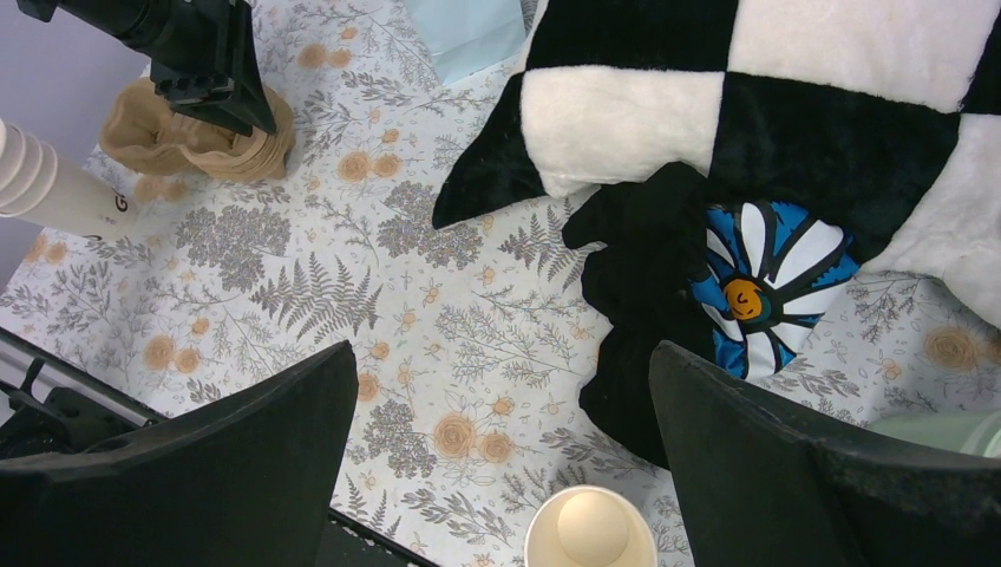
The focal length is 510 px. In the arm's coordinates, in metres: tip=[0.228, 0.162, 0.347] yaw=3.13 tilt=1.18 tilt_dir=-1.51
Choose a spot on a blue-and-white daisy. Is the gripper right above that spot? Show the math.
Blue-and-white daisy: pixel (757, 277)
Going straight down, the gripper lands at: (576, 417)
Offset right in the picture ≈ 0.151 m
Offset up in the picture ≈ 0.101 m
Picture right, in the arm's axes = (cos(yaw), sin(yaw)) = (cos(3.13), sin(3.13)) = (-1.000, 0.012)
Picture up, in the arm's axes = (-sin(yaw), cos(yaw)) = (-0.012, -1.000)
Move = offset right * picture right + offset up * picture up = 0.151 * (-1.000, 0.012) + 0.101 * (-0.012, -1.000) = (-0.152, -0.099) m
New position = tip + move = (0.228, 0.162) + (-0.152, -0.099) = (0.076, 0.063) m
Distance to move = sqrt((-0.152)^2 + (-0.099)^2) = 0.181 m
Lined up (within 0.02 m)? 0.181 >= 0.02, so no
